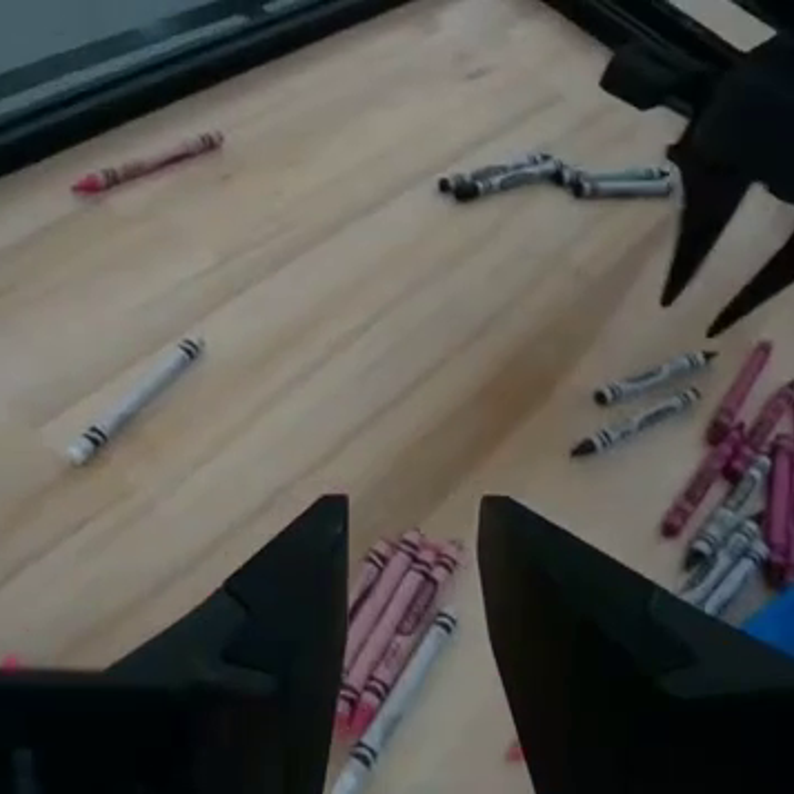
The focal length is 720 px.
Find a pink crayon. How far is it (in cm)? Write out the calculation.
Pixel: (434, 588)
Opposite edges: (350, 737), (458, 543)
Apparent size = √((458 - 350)² + (737 - 543)²) = 222 px
Physical size ≈ 9.1 cm
Depth = focal length × physical size / apparent size = 720 × 9.1 / 222 = 29.5 cm
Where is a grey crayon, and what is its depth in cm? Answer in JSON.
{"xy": [688, 363], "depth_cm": 40.4}
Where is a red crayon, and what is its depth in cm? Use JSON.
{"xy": [732, 401], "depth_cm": 39.6}
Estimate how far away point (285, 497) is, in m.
0.316
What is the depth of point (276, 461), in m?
0.323
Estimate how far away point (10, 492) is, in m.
0.291
